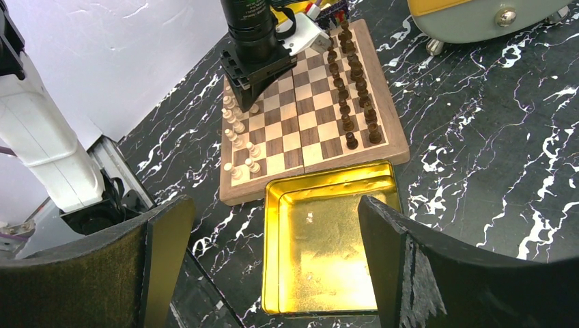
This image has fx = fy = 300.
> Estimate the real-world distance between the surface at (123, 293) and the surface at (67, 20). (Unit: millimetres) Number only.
684
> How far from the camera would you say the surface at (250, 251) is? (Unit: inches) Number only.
17.0
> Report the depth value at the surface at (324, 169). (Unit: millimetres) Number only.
417
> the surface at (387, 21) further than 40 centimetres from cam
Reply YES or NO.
YES
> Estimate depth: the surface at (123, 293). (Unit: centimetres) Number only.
8.6
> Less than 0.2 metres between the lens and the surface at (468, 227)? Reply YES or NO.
NO
